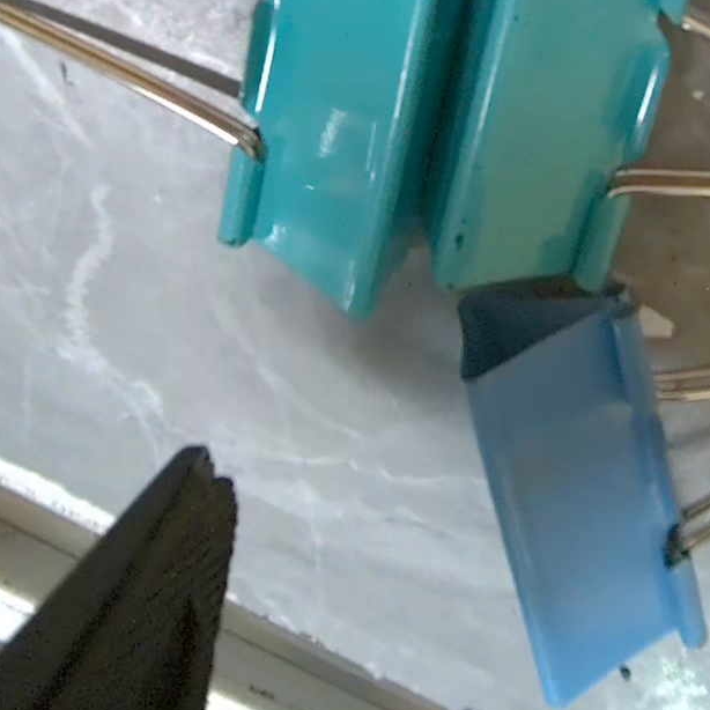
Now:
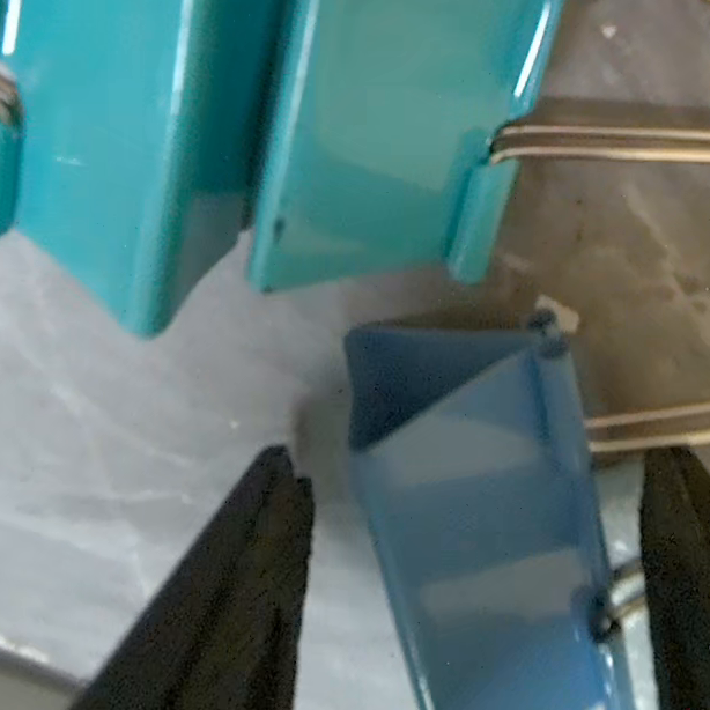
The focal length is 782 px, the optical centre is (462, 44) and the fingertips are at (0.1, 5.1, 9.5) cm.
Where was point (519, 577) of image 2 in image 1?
[602, 507]
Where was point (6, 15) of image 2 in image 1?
[260, 83]
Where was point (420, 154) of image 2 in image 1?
[556, 189]
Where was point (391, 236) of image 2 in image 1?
[533, 252]
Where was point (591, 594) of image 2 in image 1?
[665, 528]
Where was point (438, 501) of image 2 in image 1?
[533, 433]
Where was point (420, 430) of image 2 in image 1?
[517, 369]
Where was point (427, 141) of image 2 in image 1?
[561, 180]
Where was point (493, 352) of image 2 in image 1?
[575, 312]
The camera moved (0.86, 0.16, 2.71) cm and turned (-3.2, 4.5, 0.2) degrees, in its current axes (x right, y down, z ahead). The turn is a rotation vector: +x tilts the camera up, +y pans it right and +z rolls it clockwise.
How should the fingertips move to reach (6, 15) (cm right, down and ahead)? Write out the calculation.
In image 1: (260, 83)
Lens distortion: small
Corrected for the turn = (260, 83) rotated by (3.2, -4.5, -0.2) degrees = (193, 41)
Parallax in x = 193 - 6 = 187 px
Pixels from centre = 193 - 462 = -269 px
Depth = (focal length * move right - pixels from centre * move ahead) / parallax = (782 * 0.86 - (-269) * 2.71) / 187 = (672.52 - (-728.99)) / 187 = 1401.51 / 187 = 7.5 cm
Right of the camera = (x - centre x) * depth / focal length = (6 - 462) * 7.5 / 782 = -4.4 cm
Down from the camera = (y - centre y) * depth / focal length = (15 - 44) * 7.5 / 782 = -0.3 cm
Offset = (right, down, depth) - fingertips = (-4.4, -0.3, 7.5) - (0.1, 5.1, 9.5) = (-4.5, -5.4, -2.0) cm
Between the fingers? no
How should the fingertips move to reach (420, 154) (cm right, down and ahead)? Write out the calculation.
In image 1: (556, 189)
Lens distortion: small
Corrected for the turn = (556, 189) rotated by (3.2, -4.5, -0.2) degrees = (494, 143)
Parallax in x = 494 - 420 = 74 px
Pixels from centre = 494 - 462 = 32 px
Depth = (focal length * move right - pixels from centre * move ahead) / parallax = (782 * 0.86 - 32 * 2.71) / 74 = (672.52 - 86.72) / 74 = 585.8 / 74 = 7.9 cm
Right of the camera = (x - centre x) * depth / focal length = (420 - 462) * 7.9 / 782 = -0.4 cm
Down from the camera = (y - centre y) * depth / focal length = (154 - 44) * 7.9 / 782 = 1.1 cm
Offset = (right, down, depth) - fingertips = (-0.4, 1.1, 7.9) - (0.1, 5.1, 9.5) = (-0.5, -4.0, -1.6) cm
Between the fingers? no
